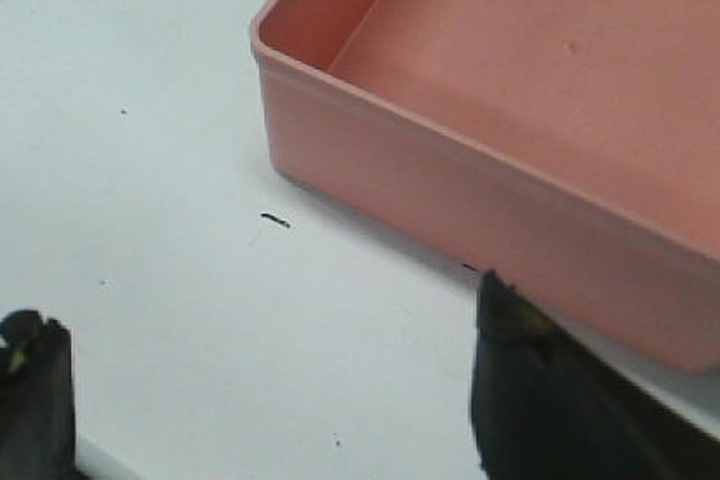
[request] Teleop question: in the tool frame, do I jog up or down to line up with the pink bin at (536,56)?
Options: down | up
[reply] down
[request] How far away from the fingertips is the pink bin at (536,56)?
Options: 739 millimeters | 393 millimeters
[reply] 393 millimeters
